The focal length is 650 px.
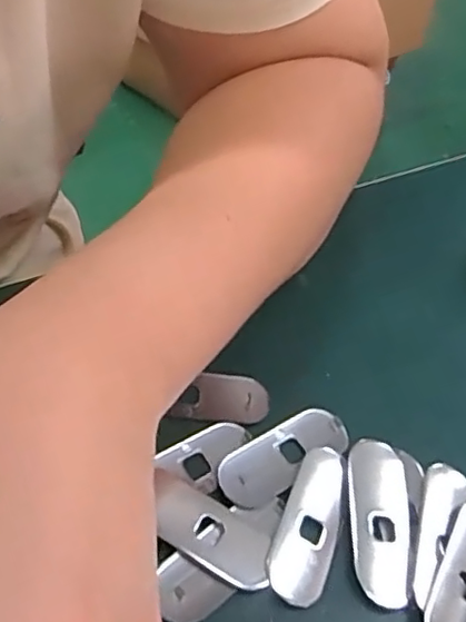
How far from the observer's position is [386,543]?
21.5cm

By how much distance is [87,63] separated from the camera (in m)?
0.25

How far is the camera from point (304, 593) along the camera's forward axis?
0.669 feet

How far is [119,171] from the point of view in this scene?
512mm

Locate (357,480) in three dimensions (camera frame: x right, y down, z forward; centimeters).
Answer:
(4.0, 5.5, 22.8)

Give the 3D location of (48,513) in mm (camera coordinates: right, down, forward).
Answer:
(-30, 32, 106)

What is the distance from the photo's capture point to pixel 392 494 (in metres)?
0.23

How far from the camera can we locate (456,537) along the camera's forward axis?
22.0 centimetres

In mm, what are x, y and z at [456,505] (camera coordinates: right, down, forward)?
(71, 62, 227)

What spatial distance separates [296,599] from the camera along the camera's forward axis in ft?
0.66

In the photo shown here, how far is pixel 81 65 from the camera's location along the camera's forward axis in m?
0.25

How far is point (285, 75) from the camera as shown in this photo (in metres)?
0.26
